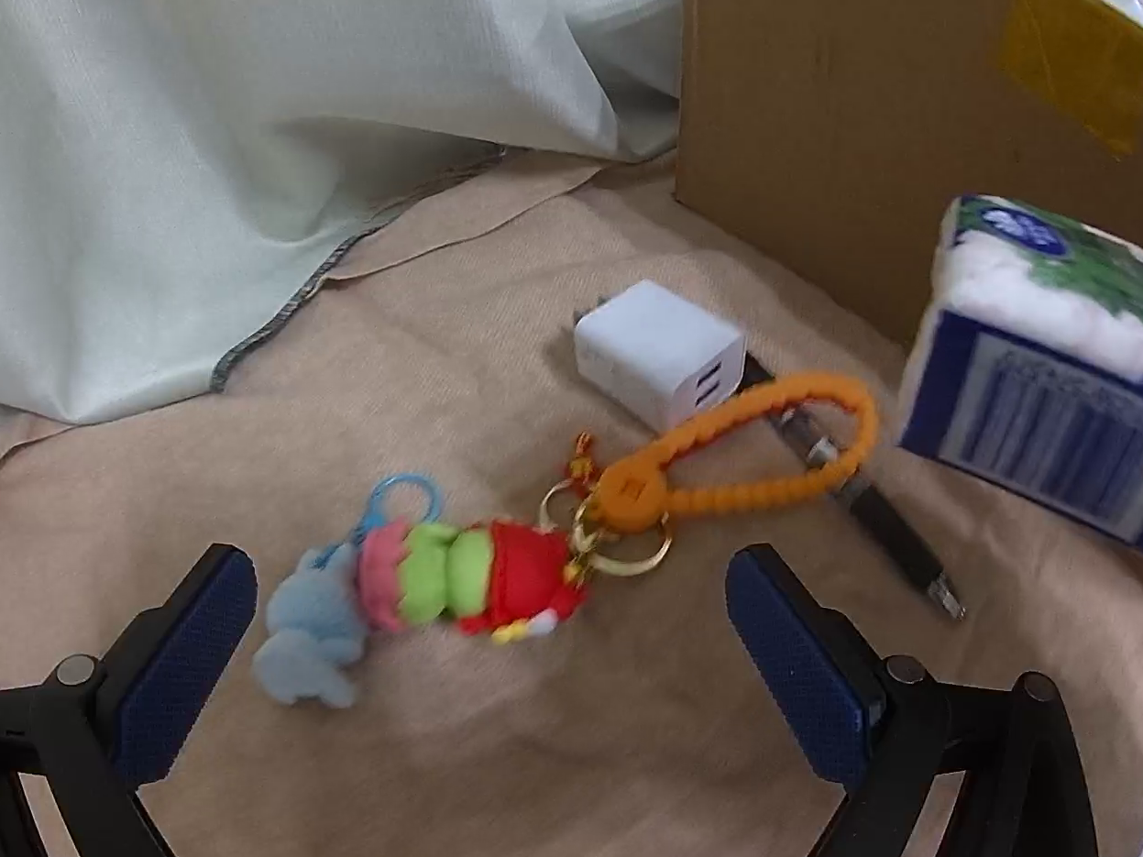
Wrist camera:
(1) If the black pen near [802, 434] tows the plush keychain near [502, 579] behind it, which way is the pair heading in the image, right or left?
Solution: Right.
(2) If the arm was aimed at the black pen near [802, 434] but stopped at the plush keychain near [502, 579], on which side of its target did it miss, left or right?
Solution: Left.
